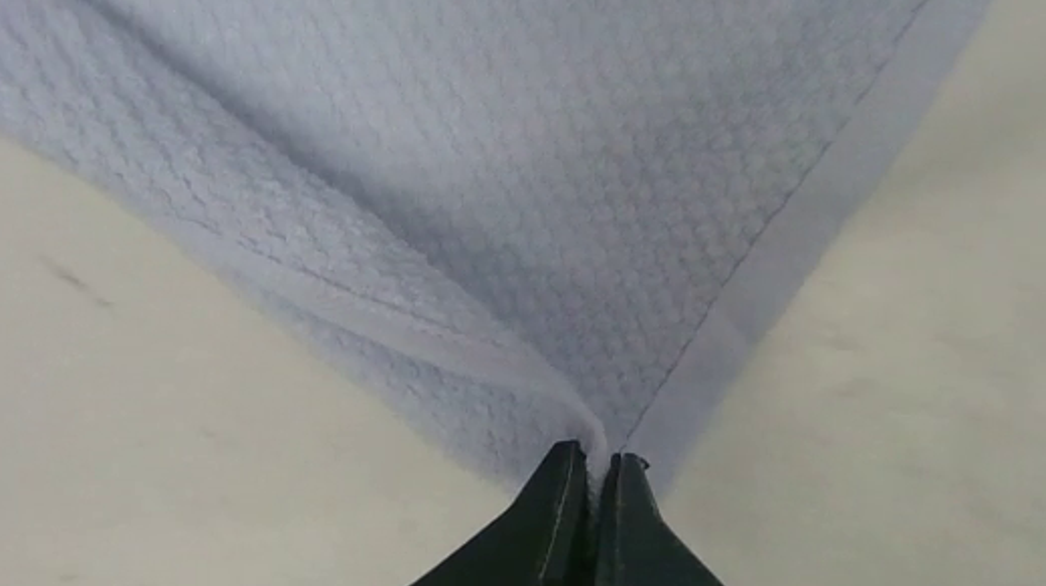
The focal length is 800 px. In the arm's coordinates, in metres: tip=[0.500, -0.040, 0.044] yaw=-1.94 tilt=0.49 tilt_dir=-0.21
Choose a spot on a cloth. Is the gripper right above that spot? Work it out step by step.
Cloth: at (527, 139)
Where the gripper would land: (612, 404)
Gap right in the image: about -0.016 m
Gap up in the image: about 0.056 m
Image right, in the arm's axes = (cos(yaw), sin(yaw)) = (cos(-1.94), sin(-1.94)) = (-0.361, -0.933)
Image up, in the arm's axes = (-sin(yaw), cos(yaw)) = (0.933, -0.361)
Move = gap right * image right + gap up * image up = -0.016 * (-0.361, -0.933) + 0.056 * (0.933, -0.361) = (0.058, -0.005) m
New position = tip + move = (0.500, -0.040) + (0.058, -0.005) = (0.558, -0.045) m
Distance to move = sqrt(0.058^2 + (-0.005)^2) = 0.058 m
Lined up (within 0.02 m)? 0.058 >= 0.02, so no
